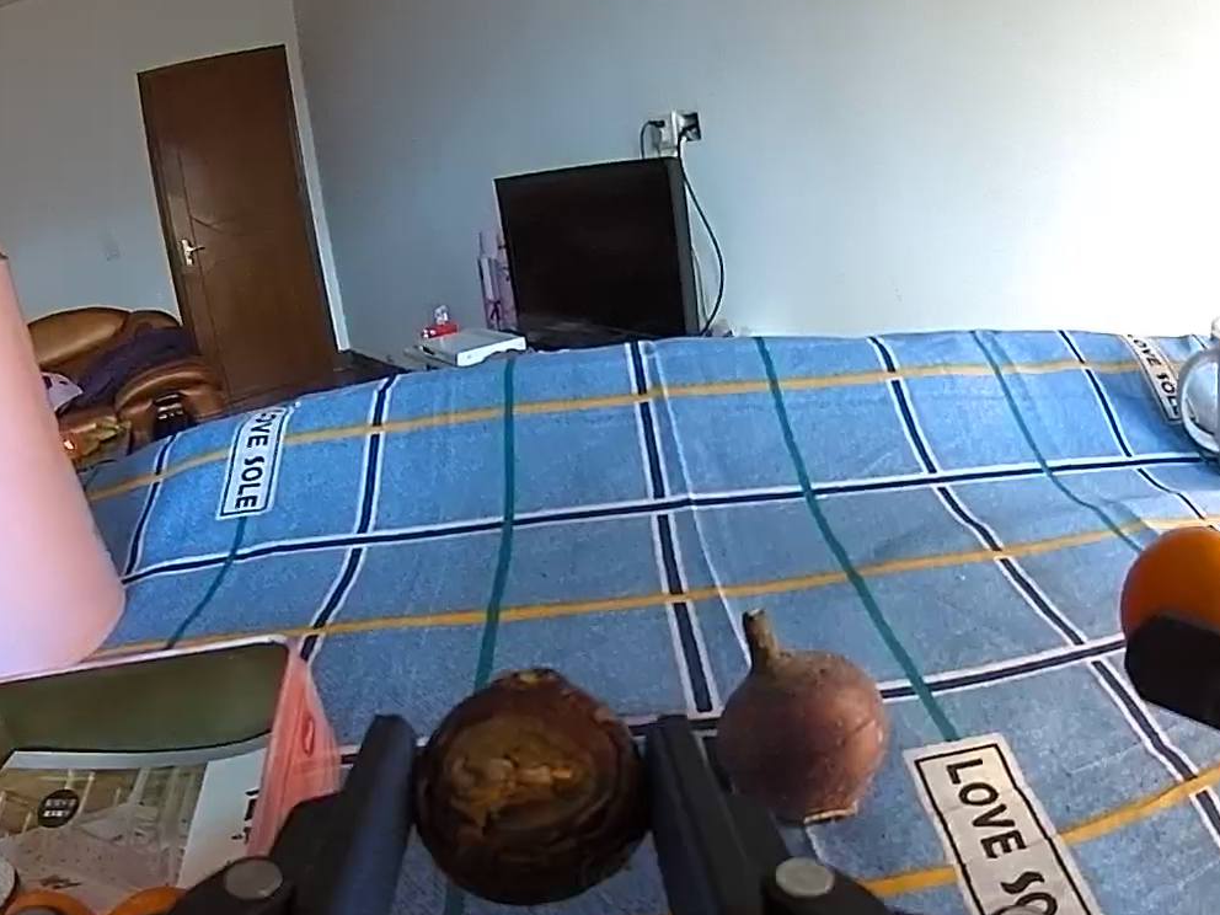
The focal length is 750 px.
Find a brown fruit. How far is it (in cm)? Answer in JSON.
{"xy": [534, 784], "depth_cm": 10.6}
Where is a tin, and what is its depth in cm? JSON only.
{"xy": [117, 696], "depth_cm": 23.7}
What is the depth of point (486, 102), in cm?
226.4
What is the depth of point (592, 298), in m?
1.888
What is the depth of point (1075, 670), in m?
0.224
